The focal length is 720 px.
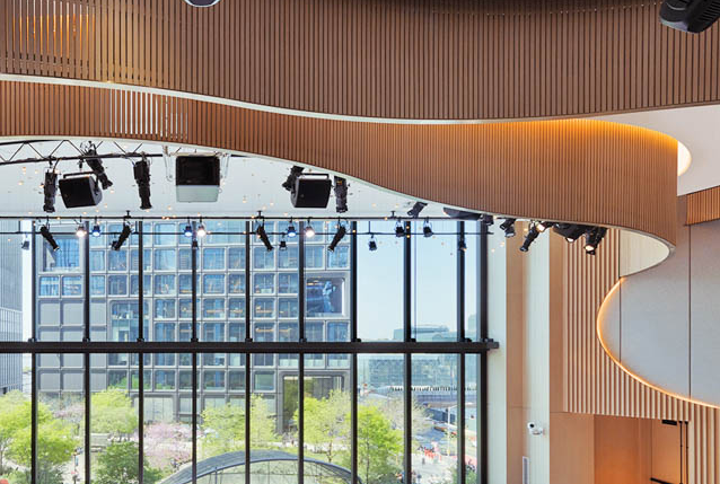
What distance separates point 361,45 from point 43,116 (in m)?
2.49

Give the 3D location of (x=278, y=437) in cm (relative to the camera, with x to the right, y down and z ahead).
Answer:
(-167, 391, 1397)

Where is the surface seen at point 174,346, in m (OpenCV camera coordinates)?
(-3.71, 2.08, 13.70)

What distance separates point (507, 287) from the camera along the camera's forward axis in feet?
48.0

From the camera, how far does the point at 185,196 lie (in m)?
10.3

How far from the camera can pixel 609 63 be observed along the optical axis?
5757 millimetres

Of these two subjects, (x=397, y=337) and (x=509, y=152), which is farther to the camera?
(x=397, y=337)

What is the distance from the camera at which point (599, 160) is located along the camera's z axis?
7.52 metres

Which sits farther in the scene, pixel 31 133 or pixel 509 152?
pixel 509 152

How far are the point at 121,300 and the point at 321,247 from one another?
4185 mm

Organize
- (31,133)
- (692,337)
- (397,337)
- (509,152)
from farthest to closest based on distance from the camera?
(397,337) > (692,337) > (509,152) > (31,133)

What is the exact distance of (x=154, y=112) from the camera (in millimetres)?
5754

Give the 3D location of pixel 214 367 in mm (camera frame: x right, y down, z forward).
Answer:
(-2933, 2513, 13924)

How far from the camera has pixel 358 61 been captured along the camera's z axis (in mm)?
5319

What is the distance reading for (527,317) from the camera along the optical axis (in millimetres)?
14363

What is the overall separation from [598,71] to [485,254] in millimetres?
9710

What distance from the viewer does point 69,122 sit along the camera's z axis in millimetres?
5488

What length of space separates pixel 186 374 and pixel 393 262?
186 inches

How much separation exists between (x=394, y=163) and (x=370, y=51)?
167 centimetres

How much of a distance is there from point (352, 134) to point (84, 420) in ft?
30.9

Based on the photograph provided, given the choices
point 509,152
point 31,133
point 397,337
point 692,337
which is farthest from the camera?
point 397,337

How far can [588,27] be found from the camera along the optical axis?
578 cm

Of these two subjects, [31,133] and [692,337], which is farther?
[692,337]
